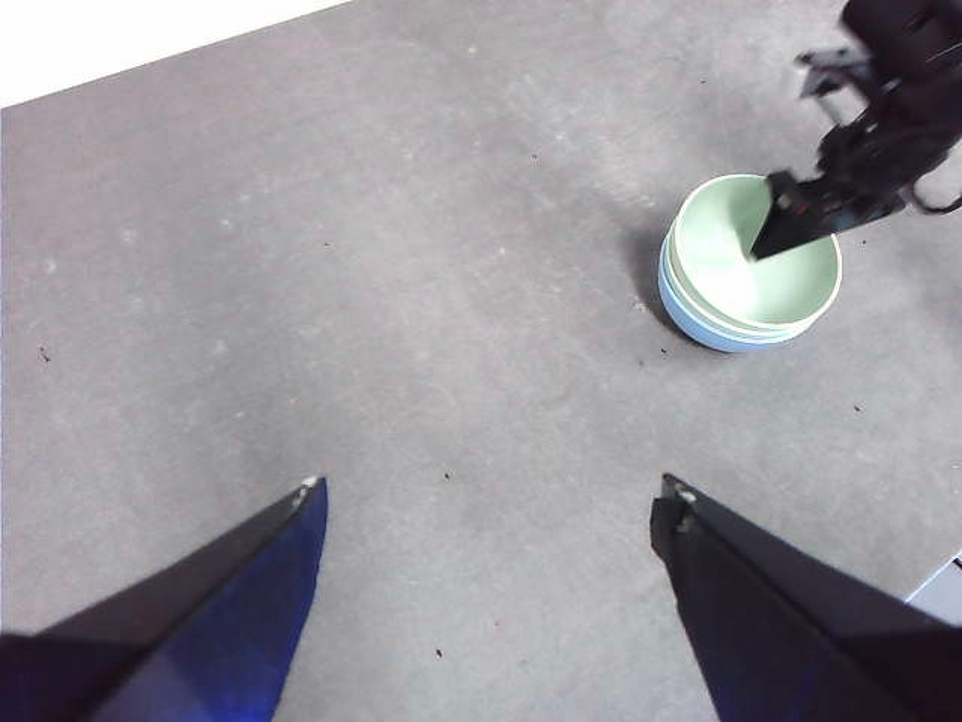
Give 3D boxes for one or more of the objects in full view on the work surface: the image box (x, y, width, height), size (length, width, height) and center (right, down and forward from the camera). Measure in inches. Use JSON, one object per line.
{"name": "blue bowl", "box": [658, 245, 133, 107], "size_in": [4.7, 1.3, 1.9], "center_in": [7.3, -1.2, 22.5]}

